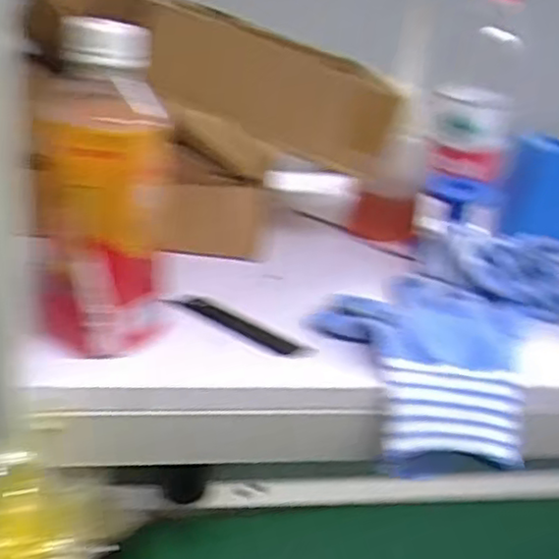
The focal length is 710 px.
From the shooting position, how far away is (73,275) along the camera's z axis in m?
0.394

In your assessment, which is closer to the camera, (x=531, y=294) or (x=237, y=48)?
(x=531, y=294)

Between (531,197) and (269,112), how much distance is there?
2.234 ft

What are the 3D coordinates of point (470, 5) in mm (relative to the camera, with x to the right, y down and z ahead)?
(159, -228, 594)

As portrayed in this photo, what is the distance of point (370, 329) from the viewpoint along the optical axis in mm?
452

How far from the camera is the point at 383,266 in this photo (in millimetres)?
540

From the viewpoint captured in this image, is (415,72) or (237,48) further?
(237,48)

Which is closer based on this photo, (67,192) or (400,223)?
(67,192)

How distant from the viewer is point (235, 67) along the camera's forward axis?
2.393ft

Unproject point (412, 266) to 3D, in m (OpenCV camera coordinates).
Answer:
(0.105, -0.010, 0.570)

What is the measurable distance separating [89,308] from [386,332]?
182mm

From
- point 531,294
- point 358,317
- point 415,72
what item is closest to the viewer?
point 358,317

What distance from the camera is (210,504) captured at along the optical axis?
102.9cm

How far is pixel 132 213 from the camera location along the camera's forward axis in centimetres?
39.5

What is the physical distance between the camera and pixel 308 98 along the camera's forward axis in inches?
25.14

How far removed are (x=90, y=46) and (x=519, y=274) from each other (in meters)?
0.350

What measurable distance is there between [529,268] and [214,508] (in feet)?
2.162

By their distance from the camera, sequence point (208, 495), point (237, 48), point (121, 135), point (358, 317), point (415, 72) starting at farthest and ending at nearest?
point (208, 495)
point (237, 48)
point (415, 72)
point (358, 317)
point (121, 135)

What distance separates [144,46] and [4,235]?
126 mm

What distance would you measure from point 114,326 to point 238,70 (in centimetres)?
40.2

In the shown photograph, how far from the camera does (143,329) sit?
43.2cm

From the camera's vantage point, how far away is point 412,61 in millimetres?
632

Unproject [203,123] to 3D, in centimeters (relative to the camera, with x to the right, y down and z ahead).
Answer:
(-5.7, -11.7, 53.2)
